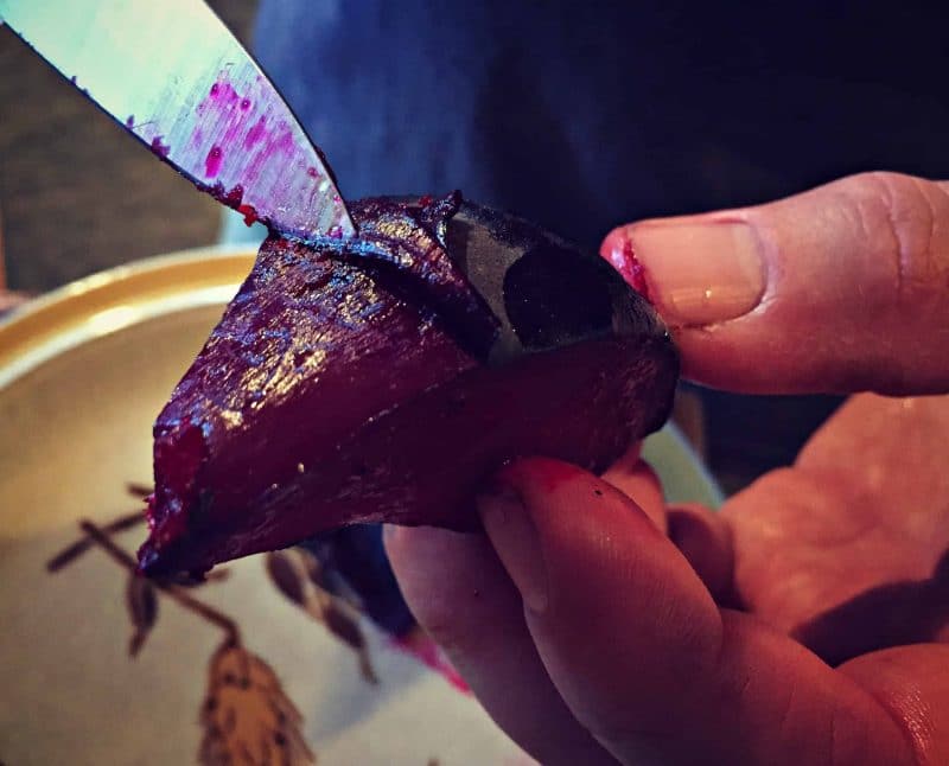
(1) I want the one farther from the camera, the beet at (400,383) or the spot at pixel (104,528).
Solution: The spot at pixel (104,528)
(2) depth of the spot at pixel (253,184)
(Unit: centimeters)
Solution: 15.3 centimeters
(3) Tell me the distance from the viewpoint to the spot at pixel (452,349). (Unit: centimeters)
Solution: 14.9 centimeters
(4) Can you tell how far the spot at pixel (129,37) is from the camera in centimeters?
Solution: 15.5 centimeters
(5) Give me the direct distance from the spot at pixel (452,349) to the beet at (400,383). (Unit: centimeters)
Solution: 0.7 centimeters
